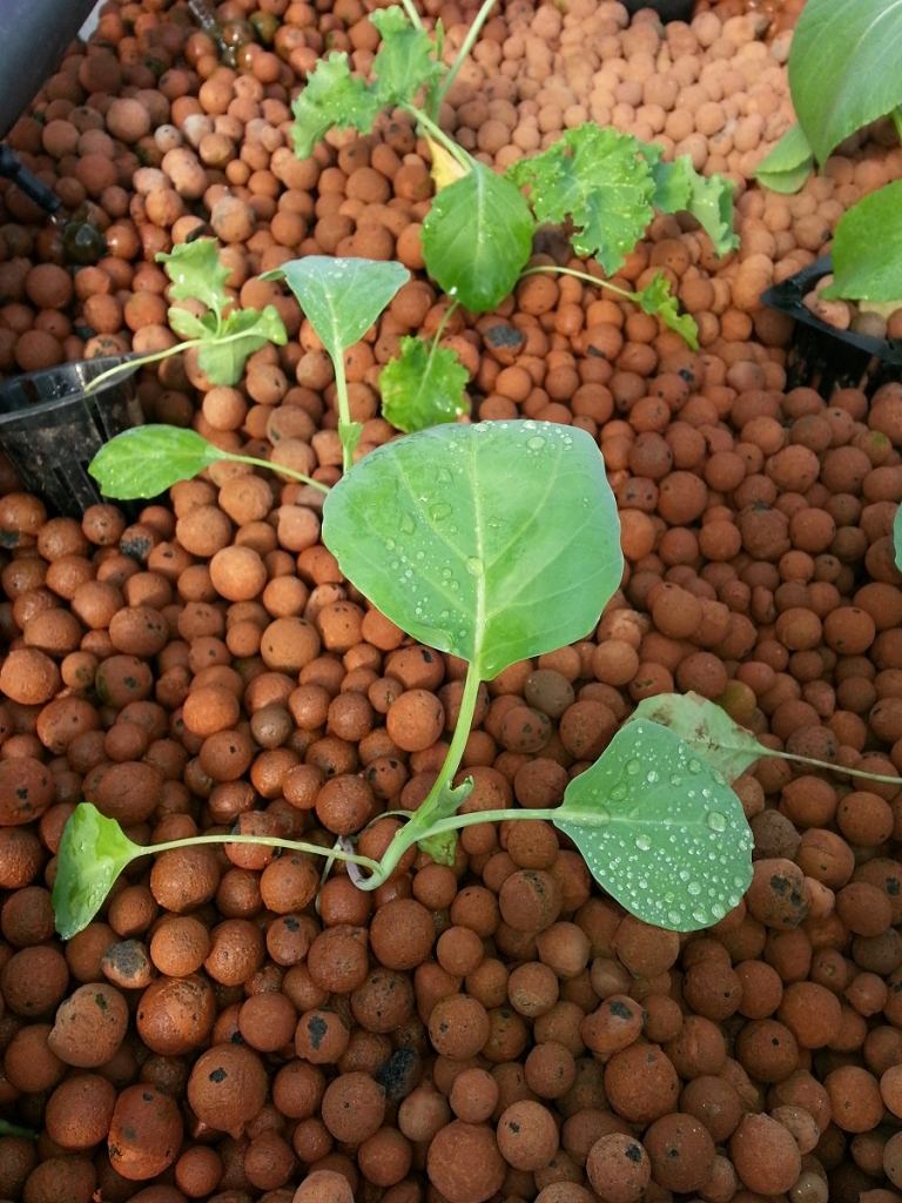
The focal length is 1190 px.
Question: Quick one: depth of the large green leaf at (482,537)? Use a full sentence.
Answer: Looking through the camera, the large green leaf at (482,537) is about 7.7 in away.

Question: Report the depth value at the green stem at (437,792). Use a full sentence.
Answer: The green stem at (437,792) lies at roughly 8.3 in from the camera.

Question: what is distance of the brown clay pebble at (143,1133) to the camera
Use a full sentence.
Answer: Looking through the camera, the brown clay pebble at (143,1133) is about 7.9 in away.

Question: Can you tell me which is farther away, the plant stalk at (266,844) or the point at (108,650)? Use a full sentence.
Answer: Between the plant stalk at (266,844) and the point at (108,650), the object deeper in the scene is the point at (108,650).

